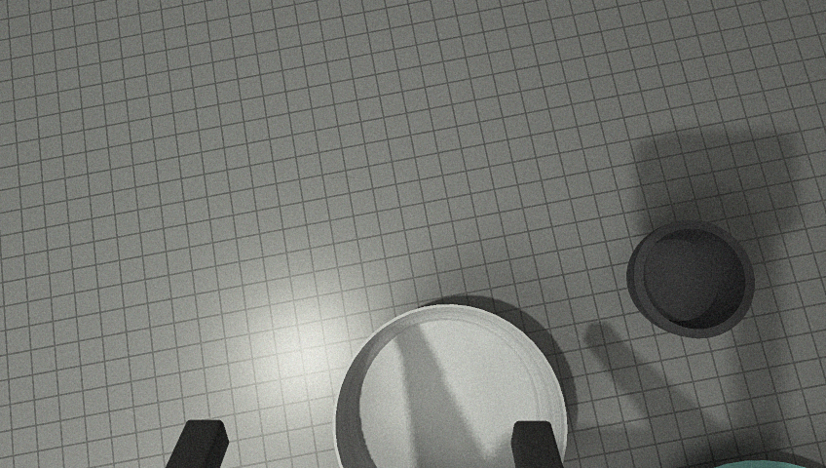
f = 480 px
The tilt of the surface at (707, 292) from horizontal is 0°.
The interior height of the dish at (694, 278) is 2cm.
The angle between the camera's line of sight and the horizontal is 82°.
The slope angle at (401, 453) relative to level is 0°.
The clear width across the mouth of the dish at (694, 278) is 5cm.
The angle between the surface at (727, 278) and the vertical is 15°.
